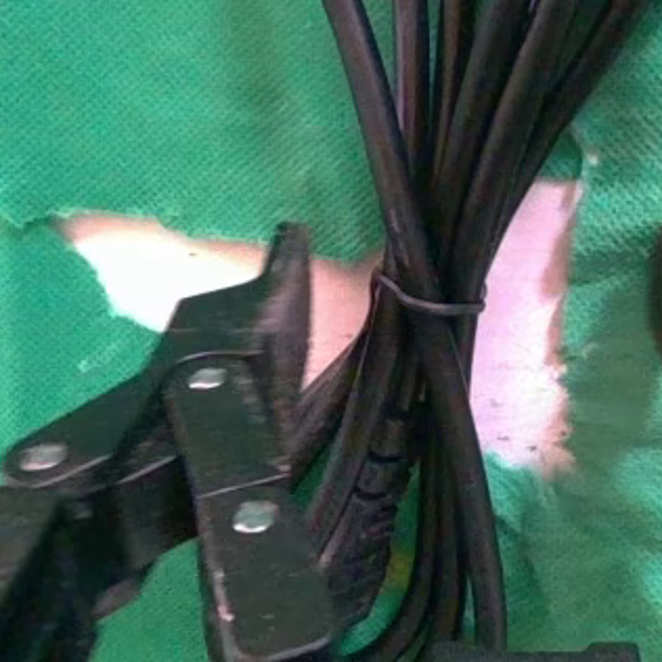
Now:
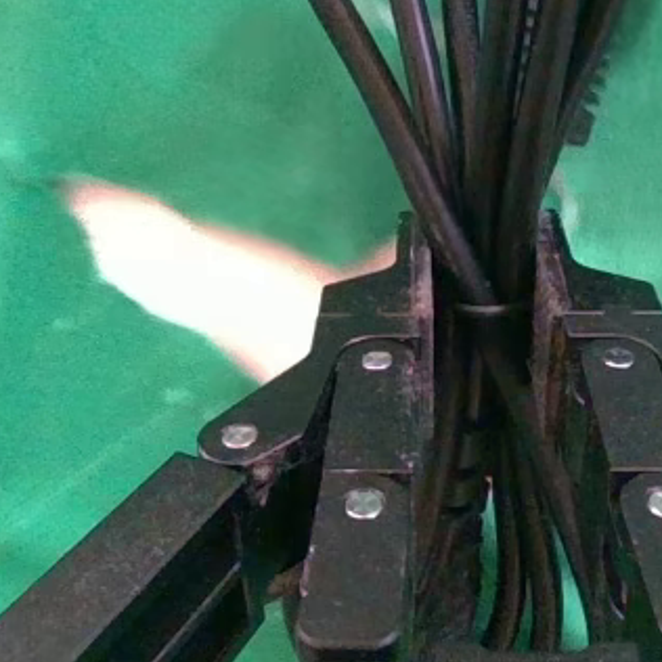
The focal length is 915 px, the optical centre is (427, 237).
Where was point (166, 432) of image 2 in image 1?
hidden
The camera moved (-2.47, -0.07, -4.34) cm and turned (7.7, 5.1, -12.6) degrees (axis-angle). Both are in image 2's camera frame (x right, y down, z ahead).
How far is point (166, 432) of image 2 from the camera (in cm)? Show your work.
Match in image 1: hidden, so can't triangulate
Depth by eye ≈ 24.6 cm
